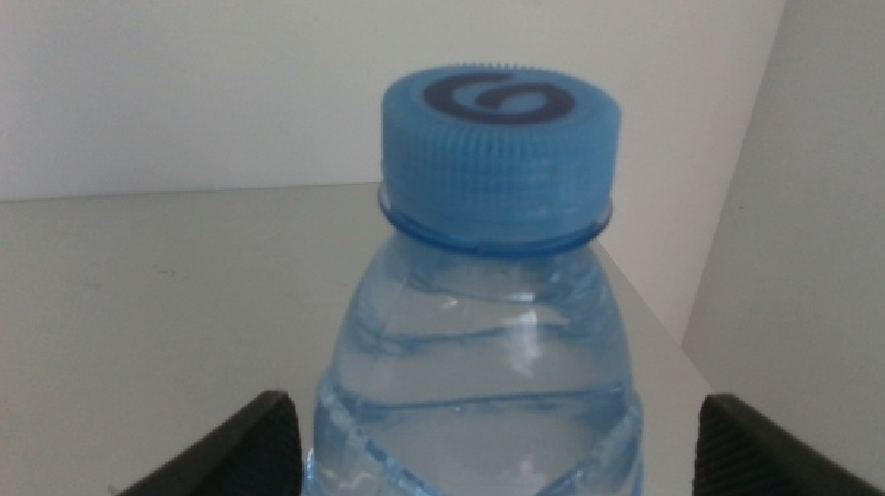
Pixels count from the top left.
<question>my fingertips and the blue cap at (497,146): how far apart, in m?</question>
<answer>Distance is 0.298 m.</answer>
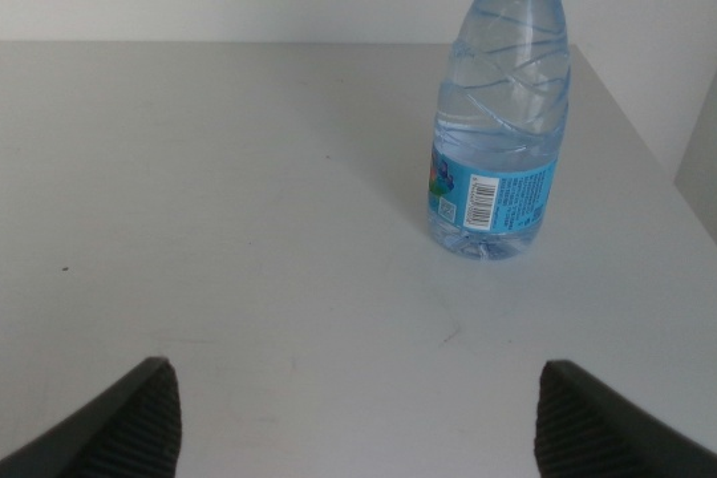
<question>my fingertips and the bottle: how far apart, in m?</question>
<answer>Distance is 0.209 m.</answer>
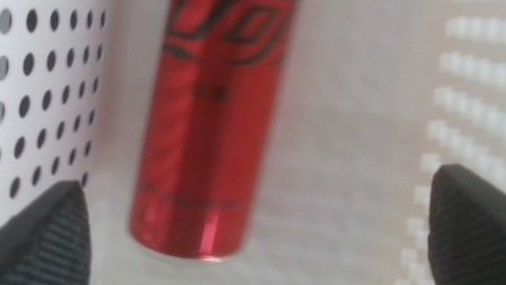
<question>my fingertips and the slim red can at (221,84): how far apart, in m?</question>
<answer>Distance is 0.105 m.</answer>
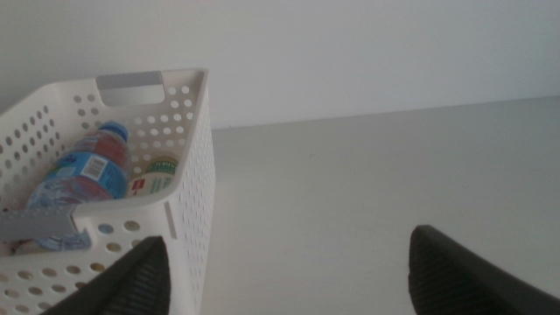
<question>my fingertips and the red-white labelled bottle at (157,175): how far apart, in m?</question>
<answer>Distance is 0.345 m.</answer>
